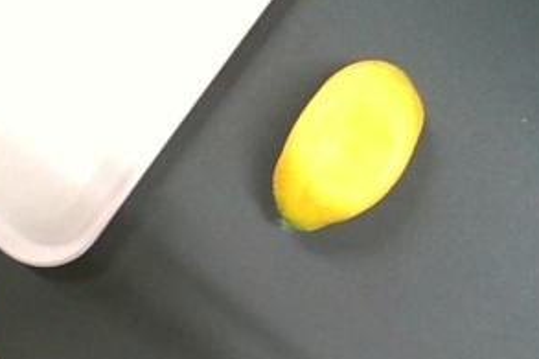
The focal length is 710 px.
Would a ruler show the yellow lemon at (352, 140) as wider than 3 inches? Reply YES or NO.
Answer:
NO
